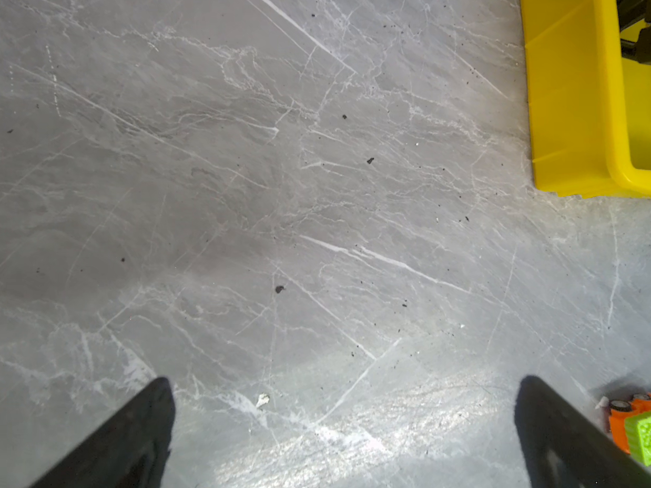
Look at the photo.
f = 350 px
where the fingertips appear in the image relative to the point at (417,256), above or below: below
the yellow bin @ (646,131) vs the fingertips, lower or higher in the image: higher
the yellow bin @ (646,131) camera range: 304 mm
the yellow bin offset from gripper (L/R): right by 253 mm
